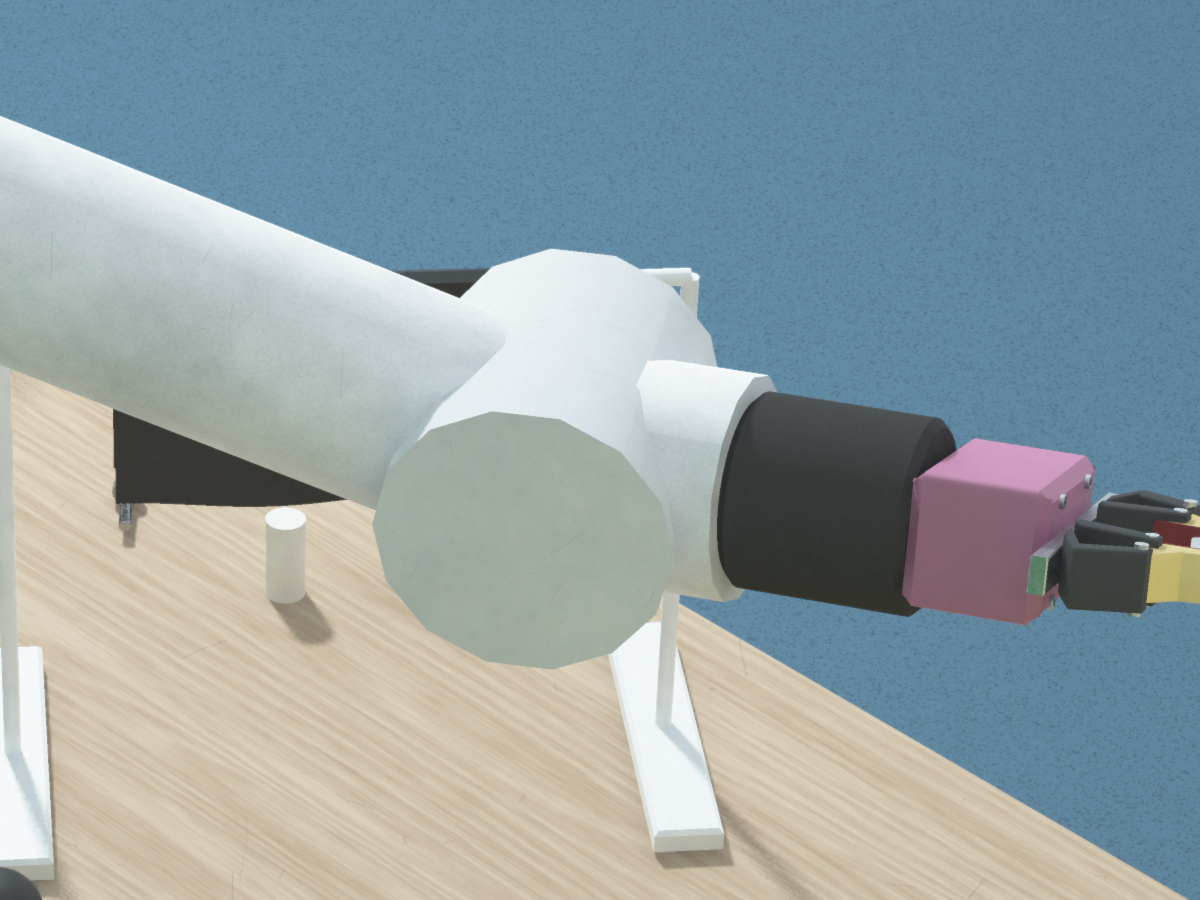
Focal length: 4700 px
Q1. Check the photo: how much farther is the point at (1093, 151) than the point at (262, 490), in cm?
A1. The point at (1093, 151) is farther by 191 cm.

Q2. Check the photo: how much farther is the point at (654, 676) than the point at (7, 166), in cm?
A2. The point at (654, 676) is farther by 57 cm.

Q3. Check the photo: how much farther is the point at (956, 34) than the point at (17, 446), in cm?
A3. The point at (956, 34) is farther by 178 cm.

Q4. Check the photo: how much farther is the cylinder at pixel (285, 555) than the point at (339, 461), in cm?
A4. The cylinder at pixel (285, 555) is farther by 58 cm.

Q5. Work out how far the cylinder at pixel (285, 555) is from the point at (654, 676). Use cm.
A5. 18 cm or so.

